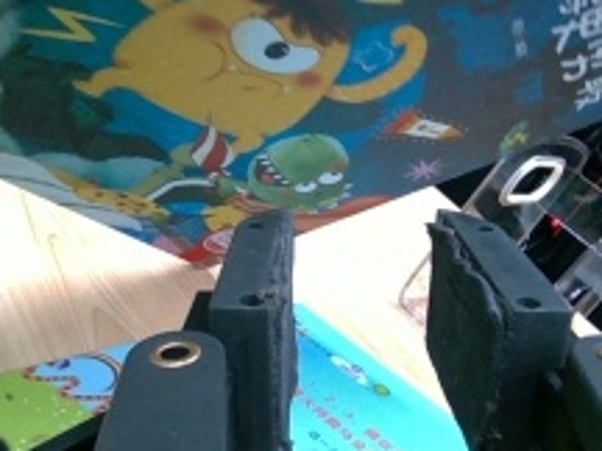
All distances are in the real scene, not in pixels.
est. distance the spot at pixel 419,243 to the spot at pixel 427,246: 1.0 cm
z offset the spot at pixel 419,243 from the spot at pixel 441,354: 44.2 cm
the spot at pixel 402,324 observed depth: 42.0 cm
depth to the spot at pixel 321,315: 38.4 cm
